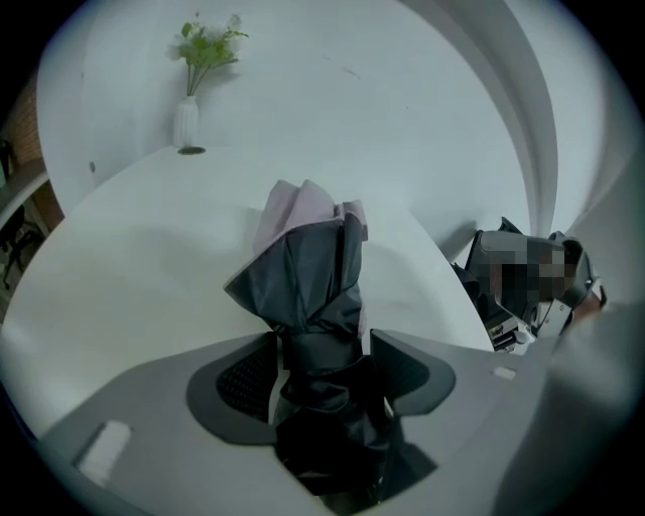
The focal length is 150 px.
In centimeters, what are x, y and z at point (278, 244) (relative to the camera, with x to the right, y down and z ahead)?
(-2.9, -0.8, 9.7)

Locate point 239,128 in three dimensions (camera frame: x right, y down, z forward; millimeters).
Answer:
(-215, -333, 293)

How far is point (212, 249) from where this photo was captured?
133mm

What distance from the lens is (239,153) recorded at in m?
0.31

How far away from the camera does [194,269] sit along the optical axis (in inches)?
4.44

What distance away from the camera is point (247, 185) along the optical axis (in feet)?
0.76

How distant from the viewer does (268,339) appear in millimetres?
93

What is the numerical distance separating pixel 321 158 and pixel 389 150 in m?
0.21

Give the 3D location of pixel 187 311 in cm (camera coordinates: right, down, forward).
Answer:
(-10.3, 4.2, 9.0)

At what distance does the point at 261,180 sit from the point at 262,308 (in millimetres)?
258

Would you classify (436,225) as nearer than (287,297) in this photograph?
No

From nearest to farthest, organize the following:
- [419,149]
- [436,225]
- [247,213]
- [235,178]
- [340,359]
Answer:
1. [340,359]
2. [247,213]
3. [235,178]
4. [419,149]
5. [436,225]

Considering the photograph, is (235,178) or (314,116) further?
(314,116)

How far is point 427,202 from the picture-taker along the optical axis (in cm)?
52.2

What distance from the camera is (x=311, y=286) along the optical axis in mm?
96

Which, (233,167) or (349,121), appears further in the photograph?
(349,121)

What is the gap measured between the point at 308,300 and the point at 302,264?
0.02m

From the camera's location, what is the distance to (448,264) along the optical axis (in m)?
0.36

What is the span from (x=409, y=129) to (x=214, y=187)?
1.697ft

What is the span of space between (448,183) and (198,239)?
29.88 inches

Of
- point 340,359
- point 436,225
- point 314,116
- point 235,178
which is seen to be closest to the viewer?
point 340,359

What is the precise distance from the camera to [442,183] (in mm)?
463

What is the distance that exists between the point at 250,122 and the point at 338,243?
42.8 centimetres
